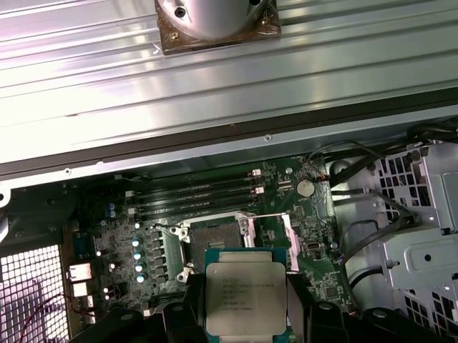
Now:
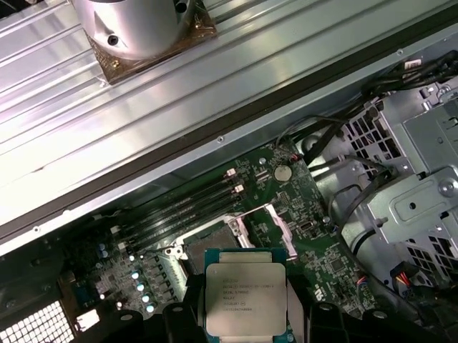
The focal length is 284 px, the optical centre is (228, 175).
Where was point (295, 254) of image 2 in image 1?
[296, 269]
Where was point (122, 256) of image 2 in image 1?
[129, 221]
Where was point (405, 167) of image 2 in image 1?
[431, 218]
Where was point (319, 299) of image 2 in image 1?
hidden
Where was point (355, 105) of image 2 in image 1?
[395, 143]
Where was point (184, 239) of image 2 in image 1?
[191, 223]
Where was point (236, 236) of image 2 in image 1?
[243, 235]
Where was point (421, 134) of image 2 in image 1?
[457, 191]
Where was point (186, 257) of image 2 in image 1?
[188, 241]
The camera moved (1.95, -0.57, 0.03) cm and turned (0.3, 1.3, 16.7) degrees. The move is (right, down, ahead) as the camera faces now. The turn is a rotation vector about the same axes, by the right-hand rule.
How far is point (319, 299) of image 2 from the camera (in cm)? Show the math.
Same point in image 1: hidden, so can't triangulate
Estimated depth ≈ 32.2 cm
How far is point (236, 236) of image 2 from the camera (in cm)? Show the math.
Same point in image 1: (243, 235)
Lens distortion: small
Corrected for the turn = (243, 235) rotated by (-0.3, -1.3, -16.7) degrees = (253, 231)
Shift in x = 253 − 236 = 17 px
Pixels from centre = 253 − 228 = 25 px
Depth = (focal length × move right − pixels from centre × move ahead) / shift = (284 × 1.95 − 25 × 0.03) / 17 = (553.8 − 0.75) / 17 = 553.05 / 17 = 32.5 cm
